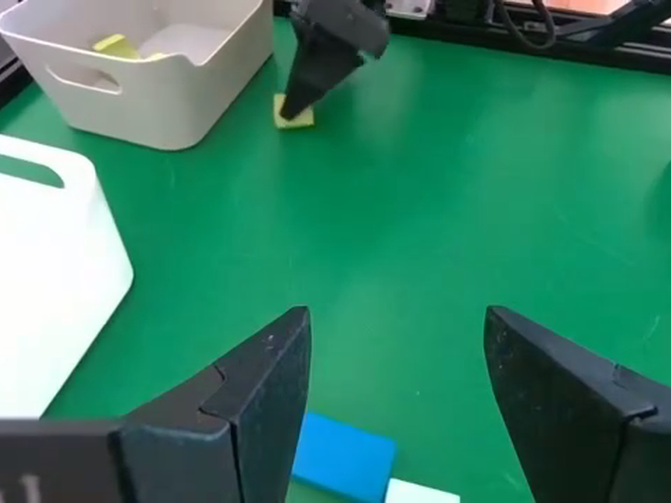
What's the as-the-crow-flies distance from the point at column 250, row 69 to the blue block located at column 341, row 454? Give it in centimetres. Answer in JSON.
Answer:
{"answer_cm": 33.2}
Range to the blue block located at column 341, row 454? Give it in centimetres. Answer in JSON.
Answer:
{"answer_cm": 21.1}
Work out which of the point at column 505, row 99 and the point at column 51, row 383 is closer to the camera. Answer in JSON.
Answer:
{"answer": "point at column 51, row 383"}
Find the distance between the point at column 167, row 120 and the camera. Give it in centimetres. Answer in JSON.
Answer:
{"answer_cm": 33.3}
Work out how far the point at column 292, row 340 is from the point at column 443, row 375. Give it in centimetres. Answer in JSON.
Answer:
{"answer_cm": 18.2}
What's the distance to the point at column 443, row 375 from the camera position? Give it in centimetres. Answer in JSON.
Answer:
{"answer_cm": 24.7}
